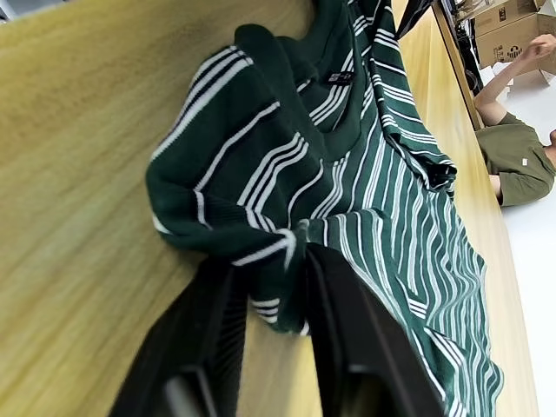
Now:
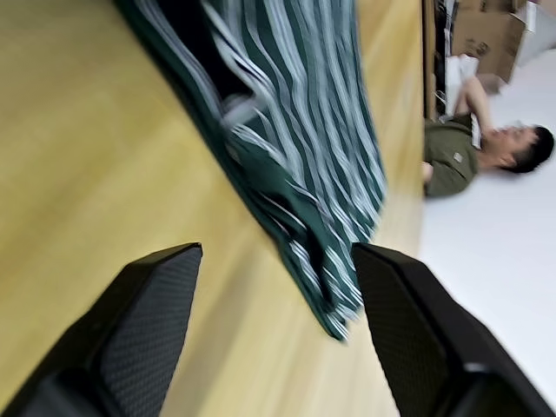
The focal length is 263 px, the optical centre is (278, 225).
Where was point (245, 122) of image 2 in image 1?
moved
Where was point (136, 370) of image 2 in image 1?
on the gripper
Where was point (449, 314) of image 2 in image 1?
on the gripper
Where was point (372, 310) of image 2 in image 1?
on the gripper
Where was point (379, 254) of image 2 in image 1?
on the gripper
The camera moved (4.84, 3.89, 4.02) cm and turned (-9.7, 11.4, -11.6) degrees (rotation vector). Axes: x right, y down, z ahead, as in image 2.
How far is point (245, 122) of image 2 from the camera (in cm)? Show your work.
In image 1: it moved, so can't triangulate
Depth by eye ≈ 14.0 cm
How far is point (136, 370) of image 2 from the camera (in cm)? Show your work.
In image 1: it moves with the camera, so can't triangulate
Depth by eye ≈ 6.0 cm
